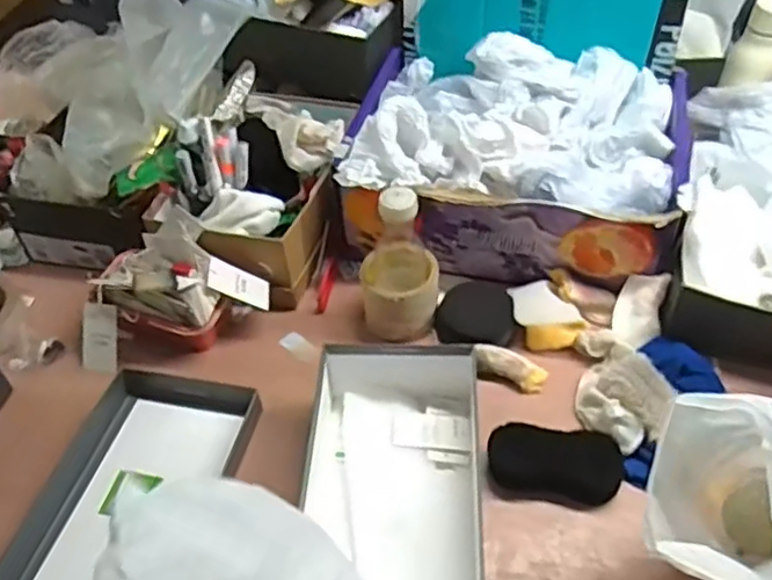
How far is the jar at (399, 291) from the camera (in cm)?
83.7
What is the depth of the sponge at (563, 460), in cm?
70.9
